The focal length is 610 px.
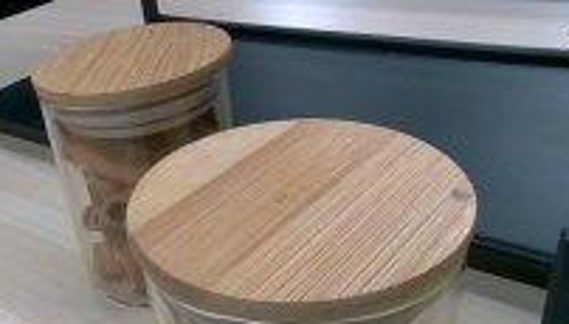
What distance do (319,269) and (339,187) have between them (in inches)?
1.10

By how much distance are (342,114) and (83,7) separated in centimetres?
41.9

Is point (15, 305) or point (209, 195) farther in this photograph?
point (15, 305)

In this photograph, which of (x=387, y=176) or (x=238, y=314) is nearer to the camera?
(x=238, y=314)

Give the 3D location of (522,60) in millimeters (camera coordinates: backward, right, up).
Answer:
(-428, 150, 64)

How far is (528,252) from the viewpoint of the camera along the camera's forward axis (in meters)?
0.245

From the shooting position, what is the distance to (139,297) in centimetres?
22.8

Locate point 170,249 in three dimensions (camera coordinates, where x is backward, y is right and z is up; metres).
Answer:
(-0.119, -0.023, -0.017)

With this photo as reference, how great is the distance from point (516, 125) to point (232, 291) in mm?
279

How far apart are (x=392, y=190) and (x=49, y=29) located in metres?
0.541

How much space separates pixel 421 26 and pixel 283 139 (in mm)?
392

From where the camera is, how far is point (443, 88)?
1.305ft

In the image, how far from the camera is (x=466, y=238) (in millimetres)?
122

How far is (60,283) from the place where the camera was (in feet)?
0.799

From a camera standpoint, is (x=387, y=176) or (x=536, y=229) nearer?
(x=387, y=176)

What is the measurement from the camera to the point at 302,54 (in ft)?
1.517

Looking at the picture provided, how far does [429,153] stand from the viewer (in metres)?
0.148

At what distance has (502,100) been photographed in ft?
1.247

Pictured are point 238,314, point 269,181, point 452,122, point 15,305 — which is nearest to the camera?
point 238,314

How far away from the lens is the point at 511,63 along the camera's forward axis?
427 millimetres

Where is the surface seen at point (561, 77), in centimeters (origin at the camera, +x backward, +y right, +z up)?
(-40.1, 16.3, 4.9)

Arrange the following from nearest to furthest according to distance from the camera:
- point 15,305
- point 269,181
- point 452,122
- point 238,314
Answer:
point 238,314 → point 269,181 → point 15,305 → point 452,122

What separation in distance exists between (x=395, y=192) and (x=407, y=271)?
0.083ft
